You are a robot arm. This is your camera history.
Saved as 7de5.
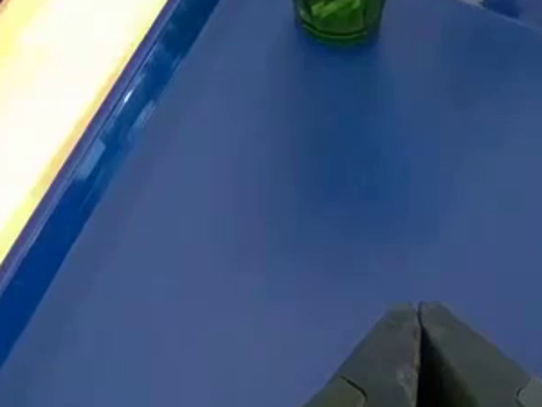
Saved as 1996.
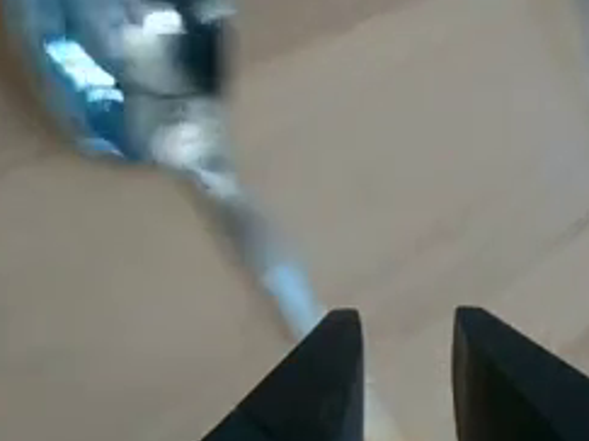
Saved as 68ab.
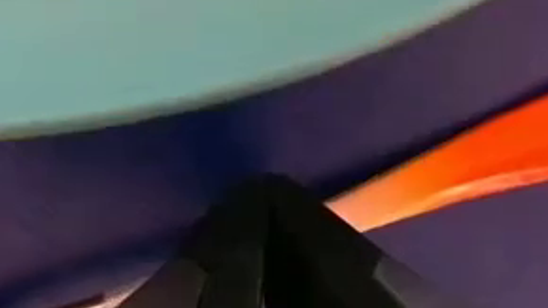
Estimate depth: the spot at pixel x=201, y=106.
108 mm

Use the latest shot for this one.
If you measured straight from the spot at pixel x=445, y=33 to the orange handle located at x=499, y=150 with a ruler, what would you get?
28 mm

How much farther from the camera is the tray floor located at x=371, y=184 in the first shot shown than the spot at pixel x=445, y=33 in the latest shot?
257 mm

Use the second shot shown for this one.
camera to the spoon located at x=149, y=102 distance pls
131 mm

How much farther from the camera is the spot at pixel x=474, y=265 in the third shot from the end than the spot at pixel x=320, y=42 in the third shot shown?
239 mm

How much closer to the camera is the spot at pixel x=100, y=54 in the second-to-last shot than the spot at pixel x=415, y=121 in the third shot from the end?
267 mm

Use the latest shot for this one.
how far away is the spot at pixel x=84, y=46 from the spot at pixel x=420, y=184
71 mm

